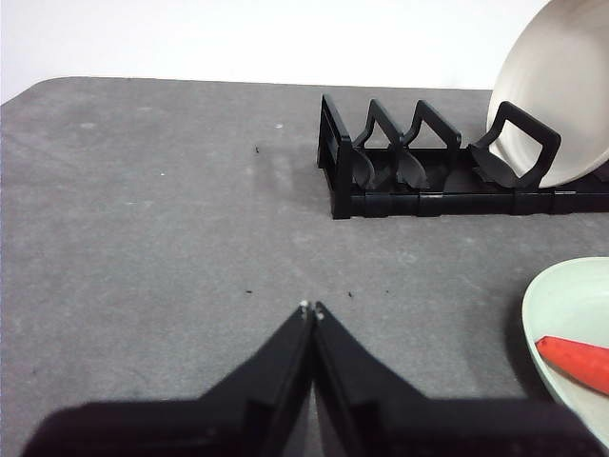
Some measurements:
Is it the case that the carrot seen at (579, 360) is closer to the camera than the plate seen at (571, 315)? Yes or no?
yes

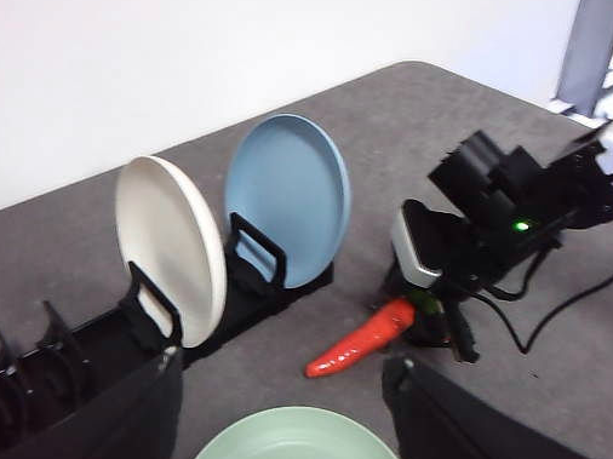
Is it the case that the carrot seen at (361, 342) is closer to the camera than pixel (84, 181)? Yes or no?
yes

